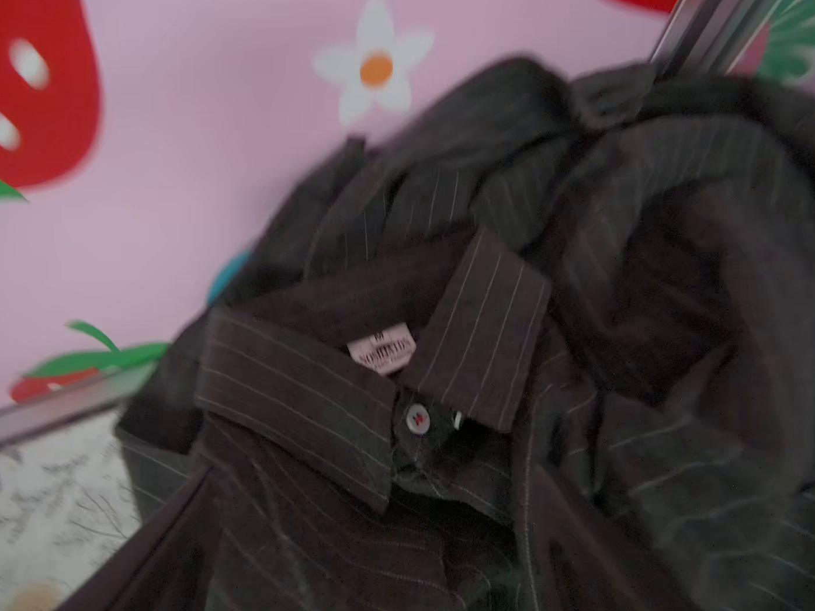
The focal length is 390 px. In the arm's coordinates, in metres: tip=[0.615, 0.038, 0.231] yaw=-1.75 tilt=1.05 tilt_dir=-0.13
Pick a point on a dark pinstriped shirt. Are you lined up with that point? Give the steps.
Dark pinstriped shirt: at (489, 300)
Where the gripper would land if it went straight down: (388, 508)
Gap right in the picture ≈ 0.048 m
Gap up in the picture ≈ 0.076 m
Picture right, in the arm's axes = (cos(yaw), sin(yaw)) = (cos(-1.75), sin(-1.75)) = (-0.178, -0.984)
Picture up, in the arm's axes = (-sin(yaw), cos(yaw)) = (0.984, -0.178)
Move = gap right * picture right + gap up * picture up = 0.048 * (-0.178, -0.984) + 0.076 * (0.984, -0.178) = (0.066, -0.061) m
New position = tip + move = (0.615, 0.038) + (0.066, -0.061) = (0.681, -0.023) m
Distance to move = sqrt(0.066^2 + (-0.061)^2) = 0.090 m
Lined up (within 0.02 m)? 0.090 >= 0.02, so no
